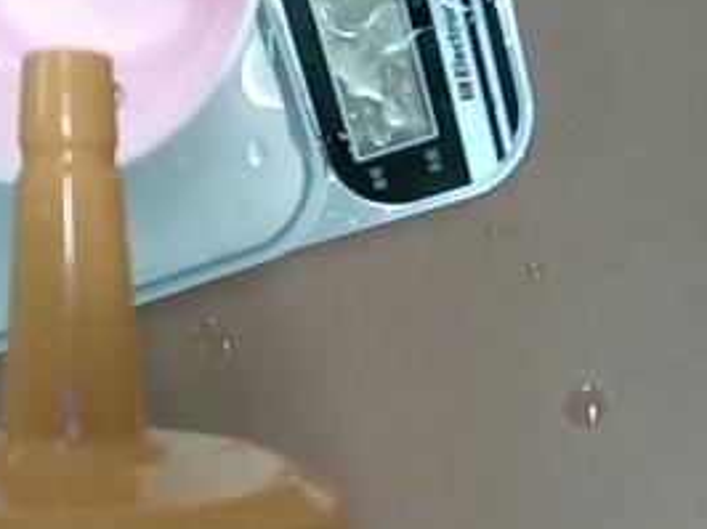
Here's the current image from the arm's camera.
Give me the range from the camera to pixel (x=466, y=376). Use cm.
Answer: about 31.6 centimetres
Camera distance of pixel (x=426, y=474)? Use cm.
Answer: about 32.6 centimetres
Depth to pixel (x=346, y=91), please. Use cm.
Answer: about 26.6 centimetres
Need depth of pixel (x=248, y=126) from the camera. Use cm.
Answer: about 25.1 centimetres
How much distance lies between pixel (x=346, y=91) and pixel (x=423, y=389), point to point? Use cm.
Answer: about 9.8 centimetres
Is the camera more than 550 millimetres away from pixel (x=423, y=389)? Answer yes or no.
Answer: no
